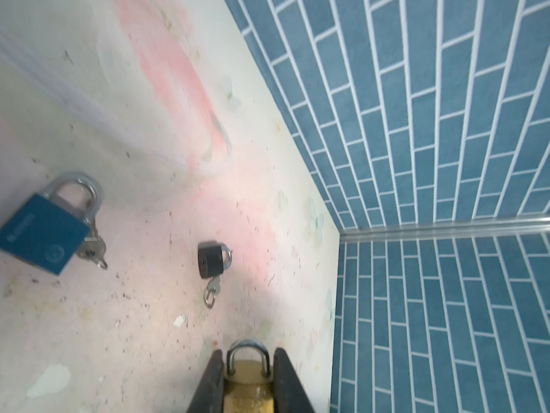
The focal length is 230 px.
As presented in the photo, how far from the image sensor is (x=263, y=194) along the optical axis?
39.0cm

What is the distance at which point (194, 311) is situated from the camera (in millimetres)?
231

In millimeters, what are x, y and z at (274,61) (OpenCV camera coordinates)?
(-7, -247, 451)

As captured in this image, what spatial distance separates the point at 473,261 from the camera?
2.187 feet

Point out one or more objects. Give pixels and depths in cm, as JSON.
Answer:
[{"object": "brass padlock", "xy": [249, 386], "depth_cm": 6.8}]

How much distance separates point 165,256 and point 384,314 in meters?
0.667

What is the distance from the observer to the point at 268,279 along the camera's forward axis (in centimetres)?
36.9

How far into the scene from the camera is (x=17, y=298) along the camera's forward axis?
11.6 cm

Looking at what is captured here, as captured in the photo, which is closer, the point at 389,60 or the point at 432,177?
the point at 389,60

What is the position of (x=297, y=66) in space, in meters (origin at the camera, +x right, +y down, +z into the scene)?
(0.035, -0.236, 0.452)

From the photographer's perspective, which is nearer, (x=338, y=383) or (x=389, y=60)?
(x=389, y=60)

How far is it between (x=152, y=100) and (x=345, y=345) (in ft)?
2.385

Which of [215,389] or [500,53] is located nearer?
[215,389]

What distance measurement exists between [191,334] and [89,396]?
0.096 m

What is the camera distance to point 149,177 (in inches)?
8.10

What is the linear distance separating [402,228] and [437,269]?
13.9cm

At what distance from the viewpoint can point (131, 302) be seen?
0.174 meters

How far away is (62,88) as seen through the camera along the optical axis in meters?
0.155
